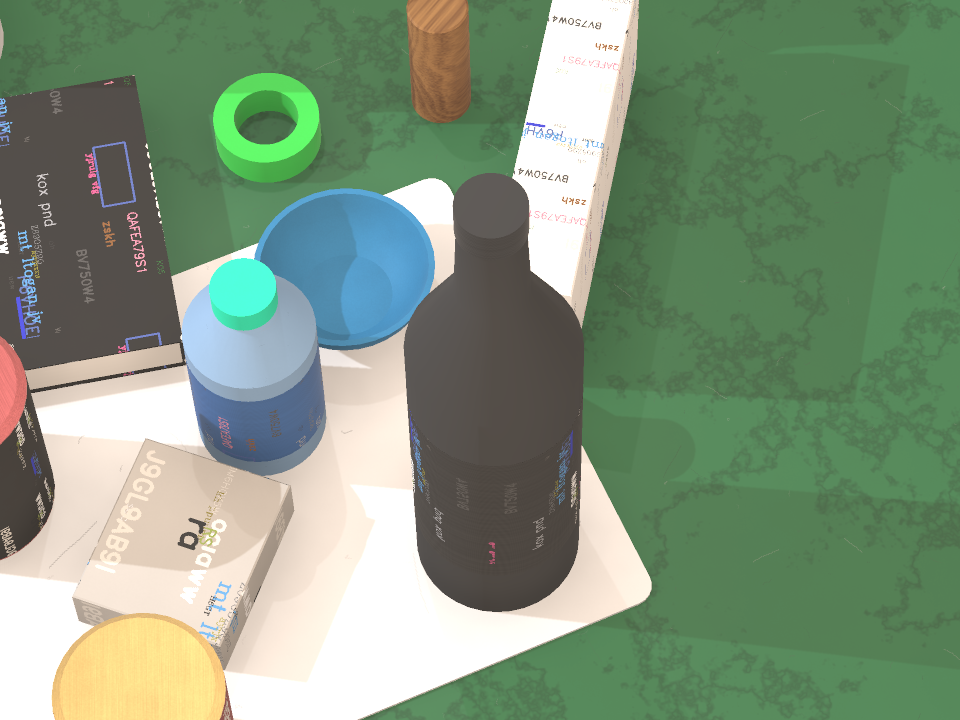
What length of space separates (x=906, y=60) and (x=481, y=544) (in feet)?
1.24

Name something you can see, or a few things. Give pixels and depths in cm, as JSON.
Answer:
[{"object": "bowl", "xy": [351, 263], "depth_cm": 166.8}]

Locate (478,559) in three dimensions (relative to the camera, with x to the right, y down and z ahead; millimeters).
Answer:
(-1, 90, 1535)

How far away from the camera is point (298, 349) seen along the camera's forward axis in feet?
5.07

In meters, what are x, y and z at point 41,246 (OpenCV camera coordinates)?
(-0.212, -0.055, 1.652)

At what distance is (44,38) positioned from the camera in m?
1.74

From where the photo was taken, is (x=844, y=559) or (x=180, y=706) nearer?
(x=180, y=706)

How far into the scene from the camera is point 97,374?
1.64m

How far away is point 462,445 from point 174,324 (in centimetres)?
24.2

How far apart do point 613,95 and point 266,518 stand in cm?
25.9

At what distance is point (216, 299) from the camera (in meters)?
1.52

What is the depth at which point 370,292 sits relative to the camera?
5.448 feet

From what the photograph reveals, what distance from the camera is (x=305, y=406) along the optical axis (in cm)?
158.0

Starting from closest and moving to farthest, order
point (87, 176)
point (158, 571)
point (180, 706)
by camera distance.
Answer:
point (180, 706)
point (158, 571)
point (87, 176)

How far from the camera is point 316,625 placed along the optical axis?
1581 mm

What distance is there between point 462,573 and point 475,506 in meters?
0.07

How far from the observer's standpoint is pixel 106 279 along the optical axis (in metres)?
1.64

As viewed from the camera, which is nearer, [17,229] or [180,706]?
[180,706]
